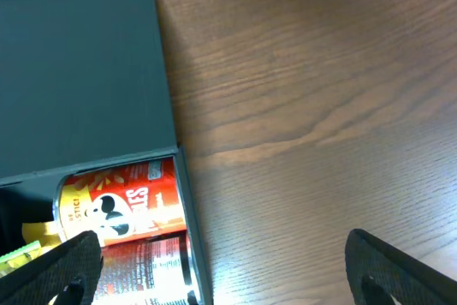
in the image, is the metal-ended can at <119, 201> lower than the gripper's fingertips No.
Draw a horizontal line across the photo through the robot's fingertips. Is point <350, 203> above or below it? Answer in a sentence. Point <350, 203> appears above the robot's fingertips in the photo.
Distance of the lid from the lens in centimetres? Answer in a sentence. The lid sits about 22.0cm away.
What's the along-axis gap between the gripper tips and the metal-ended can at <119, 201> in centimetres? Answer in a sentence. It's 11.1cm.
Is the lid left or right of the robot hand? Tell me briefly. Left, no doubt.
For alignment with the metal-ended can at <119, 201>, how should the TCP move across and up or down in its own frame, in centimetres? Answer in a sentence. It's 7.9cm left and 5.8cm down.
